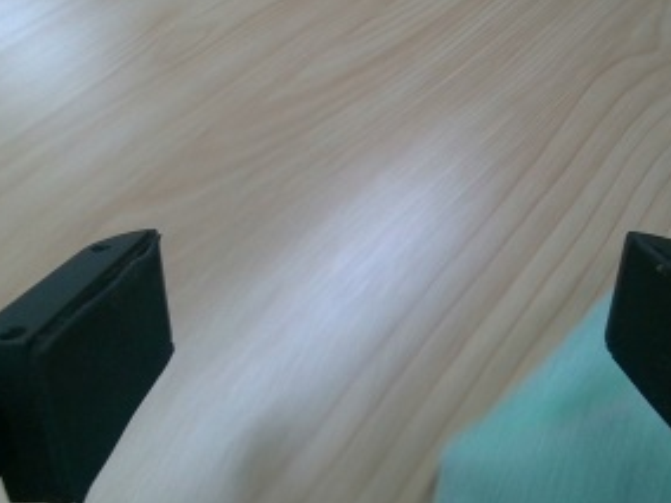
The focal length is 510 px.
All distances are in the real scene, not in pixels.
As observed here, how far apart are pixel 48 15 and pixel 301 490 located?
22.9 centimetres

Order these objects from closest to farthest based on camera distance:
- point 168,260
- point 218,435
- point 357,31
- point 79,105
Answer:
point 218,435, point 168,260, point 79,105, point 357,31

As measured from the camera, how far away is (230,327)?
6.68 inches

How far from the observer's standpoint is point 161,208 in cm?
18.9

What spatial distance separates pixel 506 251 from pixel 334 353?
74 millimetres

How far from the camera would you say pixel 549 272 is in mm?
181

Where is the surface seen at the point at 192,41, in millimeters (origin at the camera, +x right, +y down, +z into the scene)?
(-63, -93, 229)

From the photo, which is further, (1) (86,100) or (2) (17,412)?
(1) (86,100)

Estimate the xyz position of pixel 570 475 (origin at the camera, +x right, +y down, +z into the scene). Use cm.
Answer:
(7.1, 6.8, 15.0)

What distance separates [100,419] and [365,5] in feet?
0.74

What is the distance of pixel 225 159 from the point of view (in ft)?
0.66

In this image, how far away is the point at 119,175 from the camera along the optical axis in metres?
0.20

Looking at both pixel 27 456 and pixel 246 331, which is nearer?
pixel 27 456

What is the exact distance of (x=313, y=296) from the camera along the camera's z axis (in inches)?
6.90

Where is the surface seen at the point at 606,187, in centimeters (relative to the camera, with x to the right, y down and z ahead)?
(10.8, -2.5, 20.0)

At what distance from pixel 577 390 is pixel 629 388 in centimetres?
1.8

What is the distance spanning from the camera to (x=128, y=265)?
85 mm

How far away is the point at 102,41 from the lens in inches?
8.96

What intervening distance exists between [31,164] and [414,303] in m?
0.15

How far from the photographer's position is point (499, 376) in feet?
0.54

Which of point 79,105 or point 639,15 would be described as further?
point 639,15

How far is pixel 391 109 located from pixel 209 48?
3.36 inches

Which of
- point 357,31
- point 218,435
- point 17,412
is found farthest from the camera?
point 357,31
